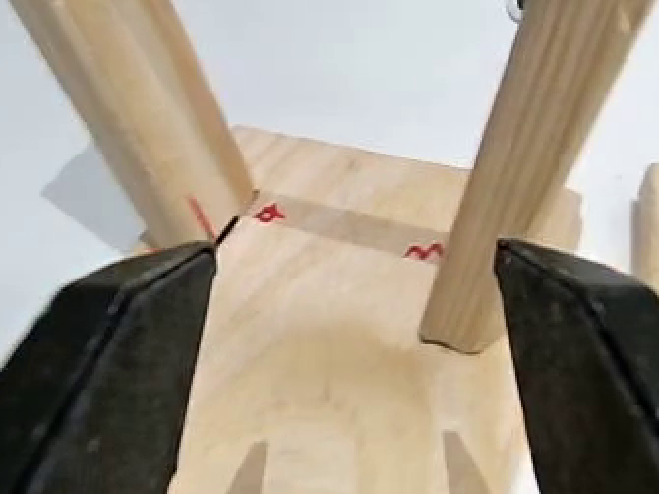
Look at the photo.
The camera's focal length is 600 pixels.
I need to know which of point x=376, y=136 and point x=372, y=54 is farther from the camera. Answer: point x=372, y=54
Length of the straight line joining point x=256, y=288 and point x=376, y=136? In millimetres, please. Number only. Answer: 90
In this image, which is closer: point x=97, y=247 or point x=164, y=20? Answer: point x=164, y=20
How far away does point x=181, y=349 sit from the point where this was shot? In millimetres, please. Number only. Answer: 92
